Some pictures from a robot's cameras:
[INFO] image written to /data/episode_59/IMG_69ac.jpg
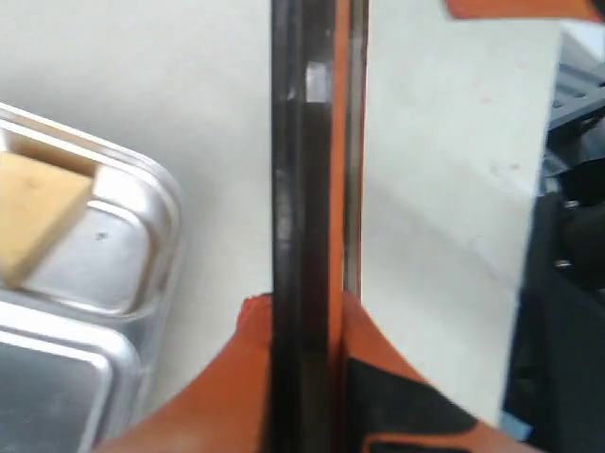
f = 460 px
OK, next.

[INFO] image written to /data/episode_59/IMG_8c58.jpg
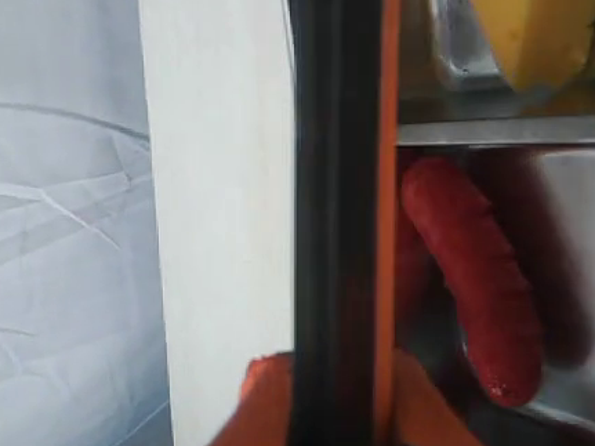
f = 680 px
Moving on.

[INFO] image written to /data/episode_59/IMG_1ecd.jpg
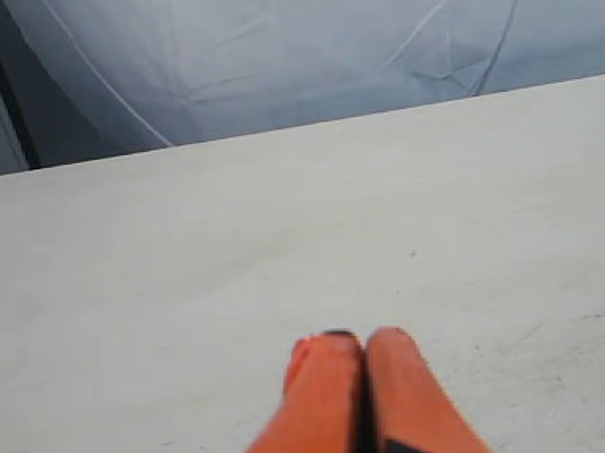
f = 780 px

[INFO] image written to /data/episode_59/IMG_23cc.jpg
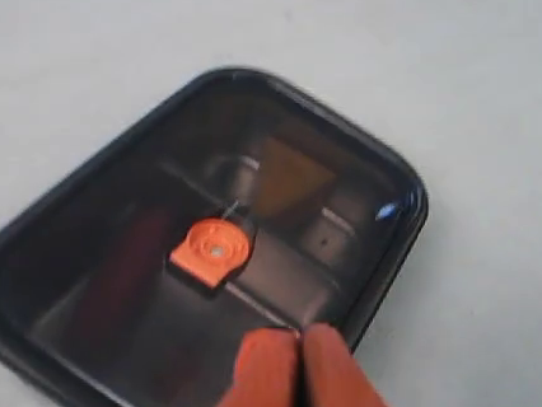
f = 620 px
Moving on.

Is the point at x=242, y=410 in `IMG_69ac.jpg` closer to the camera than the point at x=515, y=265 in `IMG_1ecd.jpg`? Yep.
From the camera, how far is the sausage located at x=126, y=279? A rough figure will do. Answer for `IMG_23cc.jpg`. 32 centimeters.
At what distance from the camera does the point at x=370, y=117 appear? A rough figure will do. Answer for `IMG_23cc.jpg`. 48 centimeters.
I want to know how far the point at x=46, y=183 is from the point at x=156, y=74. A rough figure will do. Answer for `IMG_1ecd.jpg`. 14 centimeters.
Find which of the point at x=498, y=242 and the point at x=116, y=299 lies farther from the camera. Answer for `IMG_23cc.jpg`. The point at x=498, y=242.
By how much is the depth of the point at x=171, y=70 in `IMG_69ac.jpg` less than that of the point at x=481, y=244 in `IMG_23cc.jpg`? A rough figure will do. 9 centimeters.
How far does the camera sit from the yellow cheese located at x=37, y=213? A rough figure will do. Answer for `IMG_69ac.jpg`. 24 centimeters.
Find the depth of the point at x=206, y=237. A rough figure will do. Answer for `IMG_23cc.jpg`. 29 centimeters.
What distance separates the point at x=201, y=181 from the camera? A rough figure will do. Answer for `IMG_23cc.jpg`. 36 centimeters.
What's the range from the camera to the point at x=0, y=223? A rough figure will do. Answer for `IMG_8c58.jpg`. 54 centimeters.
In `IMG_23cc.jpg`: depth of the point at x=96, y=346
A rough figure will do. 31 centimeters.
